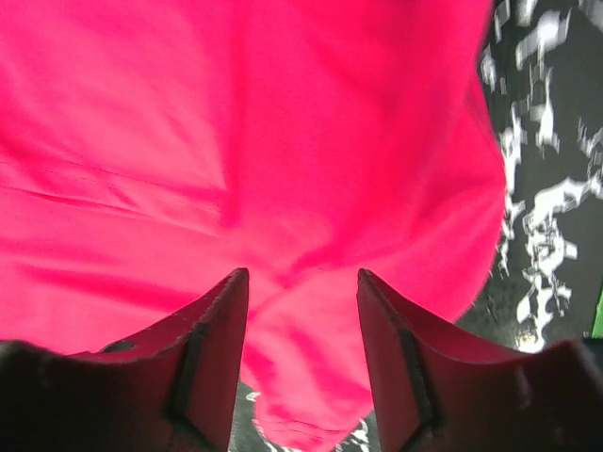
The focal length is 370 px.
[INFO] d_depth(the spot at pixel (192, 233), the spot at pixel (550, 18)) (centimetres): 6.6
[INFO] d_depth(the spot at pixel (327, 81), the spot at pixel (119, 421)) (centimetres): 12.6
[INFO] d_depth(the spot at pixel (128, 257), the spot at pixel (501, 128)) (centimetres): 5.9
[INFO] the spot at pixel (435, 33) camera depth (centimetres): 16.5
